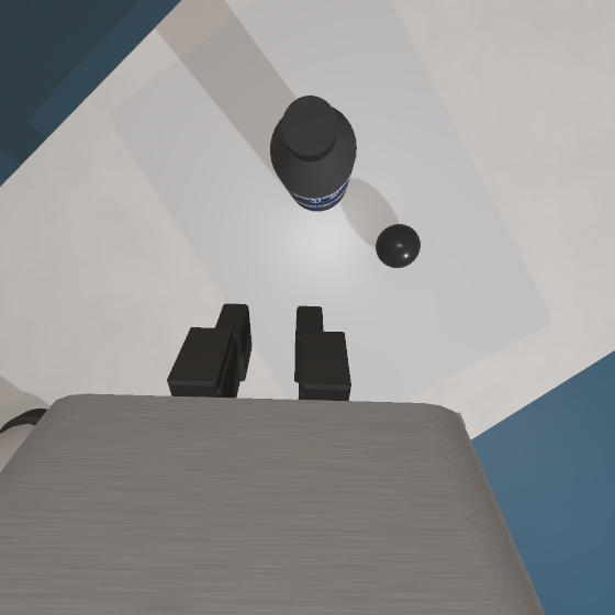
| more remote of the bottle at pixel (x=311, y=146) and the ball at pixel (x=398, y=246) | The ball |
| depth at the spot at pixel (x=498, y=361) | 0.34 metres |
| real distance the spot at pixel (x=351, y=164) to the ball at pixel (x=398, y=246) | 0.09 metres |
